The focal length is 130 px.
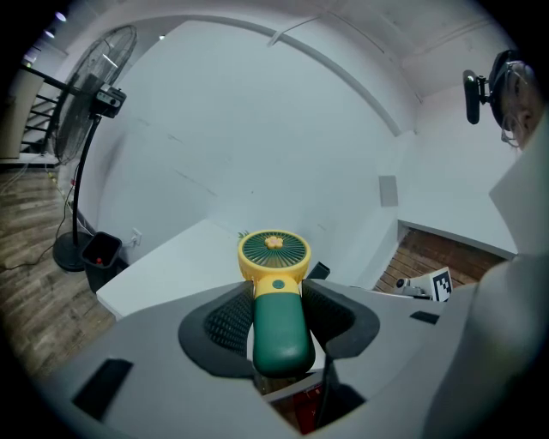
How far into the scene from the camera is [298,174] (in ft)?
2.27

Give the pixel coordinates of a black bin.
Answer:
(101, 251)

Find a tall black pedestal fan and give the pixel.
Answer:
(87, 103)

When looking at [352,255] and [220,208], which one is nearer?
[220,208]

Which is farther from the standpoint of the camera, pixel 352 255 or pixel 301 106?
pixel 352 255

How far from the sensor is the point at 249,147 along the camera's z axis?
2.048 ft

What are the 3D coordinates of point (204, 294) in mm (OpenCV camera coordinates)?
(-51, 55, 79)

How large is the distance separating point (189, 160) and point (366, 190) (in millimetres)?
1120

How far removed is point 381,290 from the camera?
2.224ft

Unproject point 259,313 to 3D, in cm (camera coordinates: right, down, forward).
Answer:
(-1.2, 7.5, 8.7)

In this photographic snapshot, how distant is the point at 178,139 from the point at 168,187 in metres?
0.27

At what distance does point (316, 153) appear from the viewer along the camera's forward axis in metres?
0.69

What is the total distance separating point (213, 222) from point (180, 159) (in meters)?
0.39

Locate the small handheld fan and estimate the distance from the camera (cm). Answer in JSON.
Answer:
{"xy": [275, 256], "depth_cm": 11.4}

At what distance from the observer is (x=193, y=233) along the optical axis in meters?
0.45

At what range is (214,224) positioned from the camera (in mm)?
654

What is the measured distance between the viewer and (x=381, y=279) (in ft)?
2.38

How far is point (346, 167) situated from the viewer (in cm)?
73.2

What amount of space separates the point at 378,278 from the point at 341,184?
729mm
